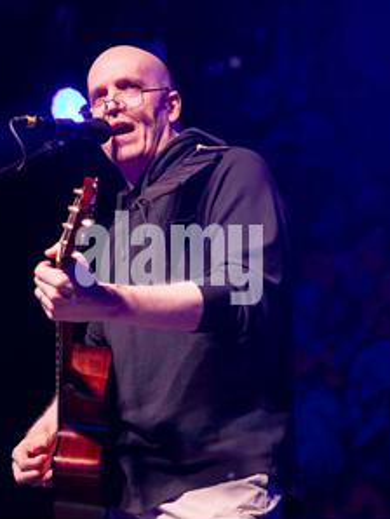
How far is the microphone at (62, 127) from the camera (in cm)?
261.5
